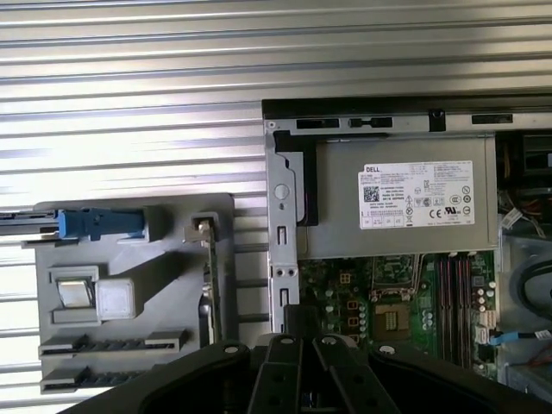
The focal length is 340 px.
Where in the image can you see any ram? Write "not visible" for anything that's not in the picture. (x=113, y=346)
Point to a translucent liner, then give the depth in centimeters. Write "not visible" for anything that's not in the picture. not visible
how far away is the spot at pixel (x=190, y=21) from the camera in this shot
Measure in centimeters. 37.4 centimeters.
